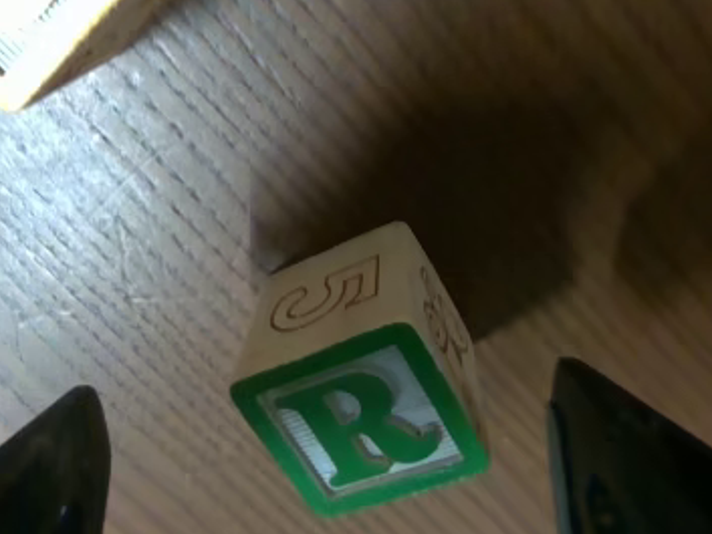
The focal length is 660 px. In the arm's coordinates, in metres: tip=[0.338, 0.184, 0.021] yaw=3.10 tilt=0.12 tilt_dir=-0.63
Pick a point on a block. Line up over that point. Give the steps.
Block: pixel (351, 391)
Going straight down, the gripper lands at: (307, 425)
Offset right in the picture ~ 0.007 m
Offset up in the picture ~ 0.006 m
Picture right, in the arm's axes = (cos(yaw), sin(yaw)) = (cos(3.10), sin(3.10)) = (-0.999, 0.042)
Picture up, in the arm's axes = (-sin(yaw), cos(yaw)) = (-0.042, -0.999)
Move = offset right * picture right + offset up * picture up = 0.007 * (-0.999, 0.042) + 0.006 * (-0.042, -0.999) = (-0.007, -0.006) m
Target = tip + move = (0.338, 0.184) + (-0.007, -0.006) = (0.331, 0.178) m
Length of the move = sqrt((-0.007)**2 + (-0.006)**2) = 0.009 m
Lined up already (within 0.02 m)? 0.009 < 0.02, so yes
